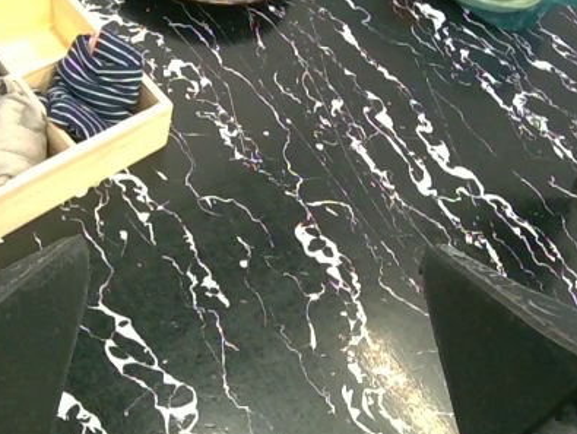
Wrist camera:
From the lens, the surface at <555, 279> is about 506 millimeters away.
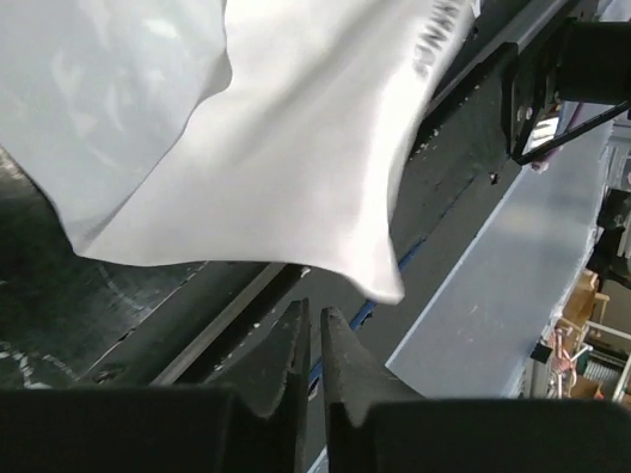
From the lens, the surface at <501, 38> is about 354 millimeters away.
